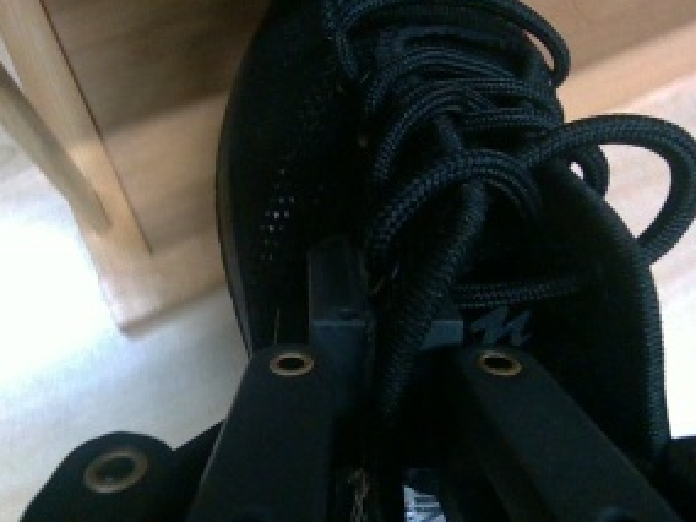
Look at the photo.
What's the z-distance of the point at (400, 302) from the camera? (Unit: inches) 3.3 in
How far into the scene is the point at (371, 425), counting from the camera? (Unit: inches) 3.2 in
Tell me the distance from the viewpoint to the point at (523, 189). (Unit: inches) 3.8 in
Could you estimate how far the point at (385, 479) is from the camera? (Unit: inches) 3.2 in
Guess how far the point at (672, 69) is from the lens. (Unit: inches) 10.3 in
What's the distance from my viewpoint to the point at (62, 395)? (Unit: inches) 7.2 in
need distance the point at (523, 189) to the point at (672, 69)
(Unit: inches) 8.7 in
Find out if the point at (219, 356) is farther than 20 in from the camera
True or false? false
